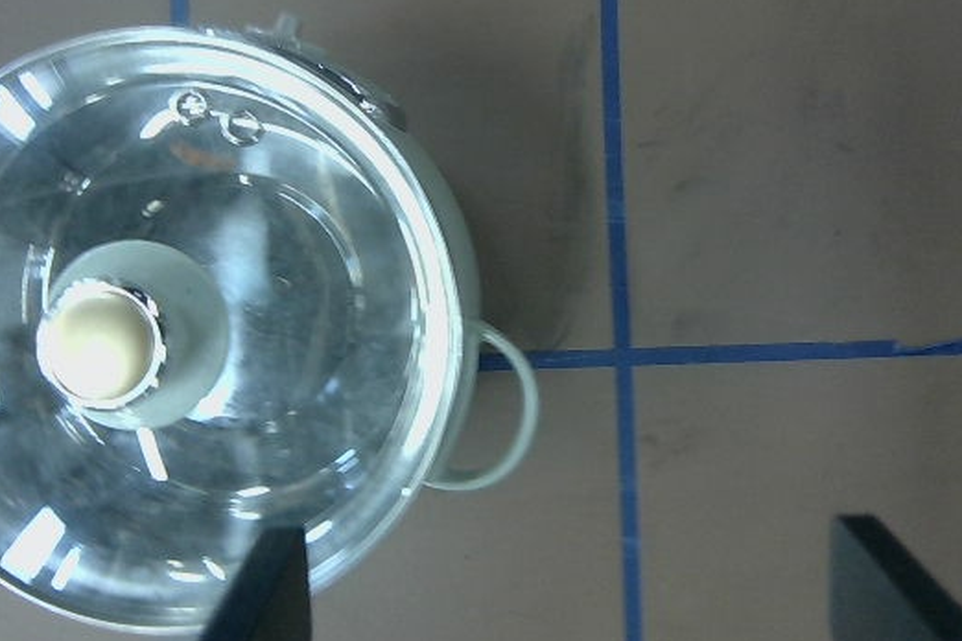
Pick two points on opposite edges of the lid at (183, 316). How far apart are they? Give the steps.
True span: about 23.8 cm
Edge pixels: (183, 30), (183, 629)
Apparent span = 629 - 30 = 599 px
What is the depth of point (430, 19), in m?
0.478
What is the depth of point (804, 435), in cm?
48.2
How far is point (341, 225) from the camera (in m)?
0.394
